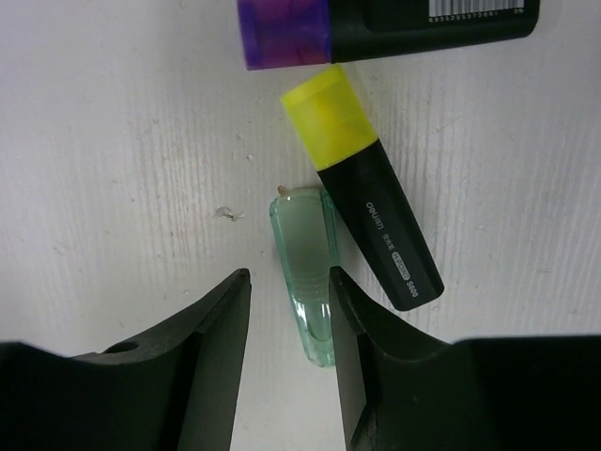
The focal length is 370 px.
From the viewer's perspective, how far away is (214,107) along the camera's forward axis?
15.3cm

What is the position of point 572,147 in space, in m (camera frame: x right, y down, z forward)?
(0.108, -0.032, 0.147)

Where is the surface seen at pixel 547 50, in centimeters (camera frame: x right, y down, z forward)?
(9.2, -6.7, 13.8)

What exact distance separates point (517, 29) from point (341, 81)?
6.3cm

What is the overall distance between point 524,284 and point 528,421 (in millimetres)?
158

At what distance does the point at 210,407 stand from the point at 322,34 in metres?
0.12

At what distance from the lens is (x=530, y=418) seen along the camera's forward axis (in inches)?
1.18

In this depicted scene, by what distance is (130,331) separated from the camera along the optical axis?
18.8cm

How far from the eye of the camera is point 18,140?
16.3 cm

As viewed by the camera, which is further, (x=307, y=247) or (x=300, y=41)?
(x=307, y=247)

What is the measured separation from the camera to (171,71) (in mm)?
150

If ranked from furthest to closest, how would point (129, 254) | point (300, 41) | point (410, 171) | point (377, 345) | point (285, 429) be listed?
1. point (285, 429)
2. point (129, 254)
3. point (410, 171)
4. point (300, 41)
5. point (377, 345)

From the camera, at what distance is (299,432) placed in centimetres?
19.9

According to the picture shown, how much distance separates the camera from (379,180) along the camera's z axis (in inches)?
5.63

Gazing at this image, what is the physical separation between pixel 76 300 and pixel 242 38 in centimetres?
14.9

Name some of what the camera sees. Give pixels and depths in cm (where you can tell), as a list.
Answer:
- yellow highlighter (376, 225): 14.9 cm
- purple highlighter (376, 28): 12.8 cm
- clear green cap (305, 244)

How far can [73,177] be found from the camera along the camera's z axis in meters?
0.17

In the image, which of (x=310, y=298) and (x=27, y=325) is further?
(x=27, y=325)
